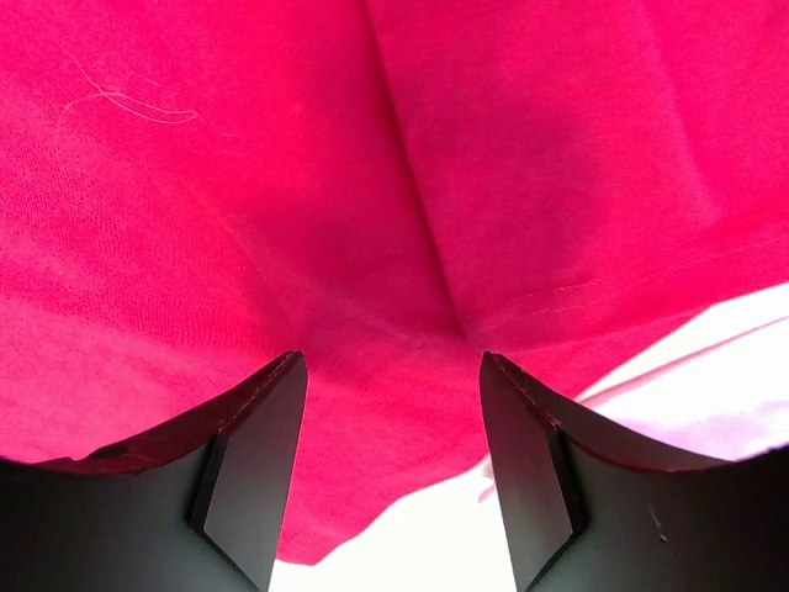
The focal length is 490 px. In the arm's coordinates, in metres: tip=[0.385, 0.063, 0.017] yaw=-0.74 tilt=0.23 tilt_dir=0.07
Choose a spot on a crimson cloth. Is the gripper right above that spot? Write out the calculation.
Crimson cloth: at (390, 190)
Where the gripper would land: (384, 332)
Error right in the picture ≈ 0.003 m
Error up in the picture ≈ 0.050 m
Picture right, in the arm's axes = (cos(yaw), sin(yaw)) = (cos(-0.74), sin(-0.74)) = (0.738, -0.674)
Picture up, in the arm's axes = (-sin(yaw), cos(yaw)) = (0.674, 0.738)
Move = error right × picture right + error up × picture up = 0.003 × (0.738, -0.674) + 0.050 × (0.674, 0.738) = (0.036, 0.035) m
Goal = tip + move = (0.385, 0.063) + (0.036, 0.035) = (0.421, 0.098) m
Length of the move = √(0.036² + 0.035²) = 0.050 m
Lined up (within 0.02 m)? 0.050 ≥ 0.02, so no
